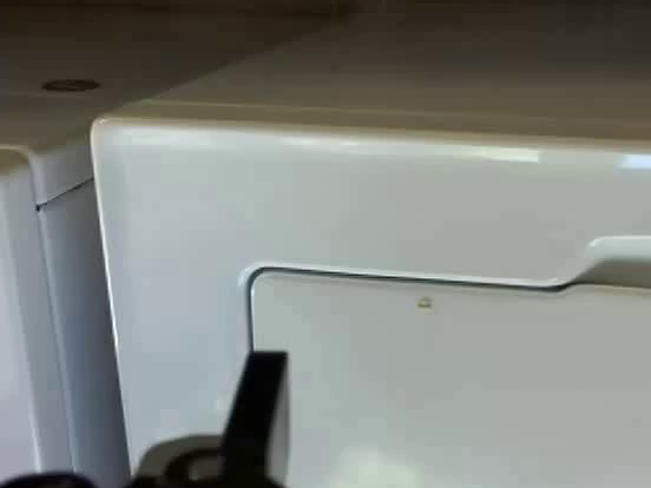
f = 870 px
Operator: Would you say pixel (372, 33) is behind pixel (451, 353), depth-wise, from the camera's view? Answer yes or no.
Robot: Yes.
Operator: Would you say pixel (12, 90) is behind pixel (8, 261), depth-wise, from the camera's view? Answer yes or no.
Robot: Yes.
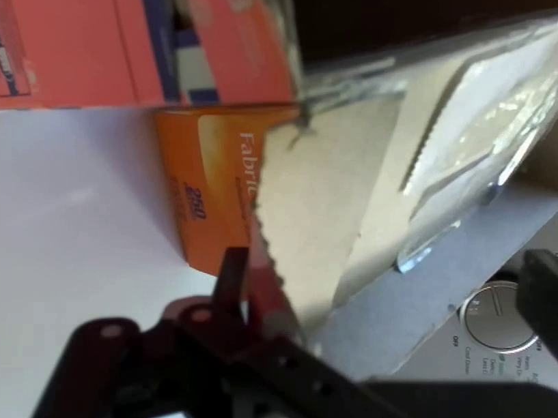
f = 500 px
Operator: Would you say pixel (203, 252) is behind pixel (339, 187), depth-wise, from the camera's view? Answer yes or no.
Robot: Yes.
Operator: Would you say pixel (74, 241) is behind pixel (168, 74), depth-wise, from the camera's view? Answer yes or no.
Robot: Yes.
